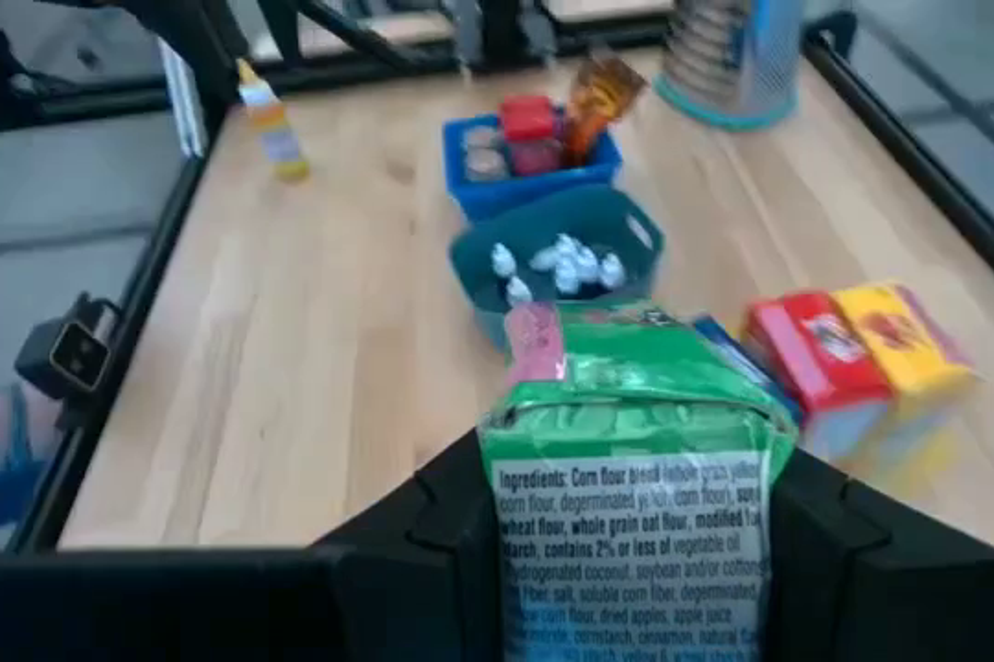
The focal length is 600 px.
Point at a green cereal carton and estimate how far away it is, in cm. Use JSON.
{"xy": [639, 442], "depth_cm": 7.3}
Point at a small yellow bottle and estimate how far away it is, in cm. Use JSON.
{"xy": [265, 109], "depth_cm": 57.5}
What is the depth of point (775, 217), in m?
0.551
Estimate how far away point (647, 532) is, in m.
0.075
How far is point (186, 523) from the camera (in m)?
0.394
